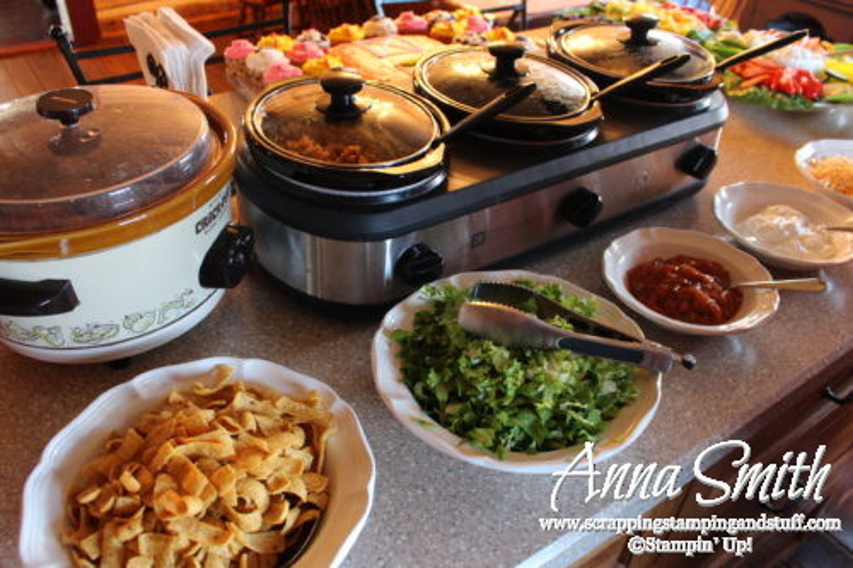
The real width of the metal tongs is roughly four centimetres.
Physically, the white ceramic dish at [512, 461] is about twenty-five centimetres in length.
The estimated depth of the white ceramic dish at [512, 461] from the camera is seventy-seven centimetres.
The white plate of chopped lettuce at [505, 382] lies at a distance from the triple slow cooker buffet server at [451, 207] of about twenty centimetres.
The depth of the triple slow cooker buffet server is ninety-one centimetres.
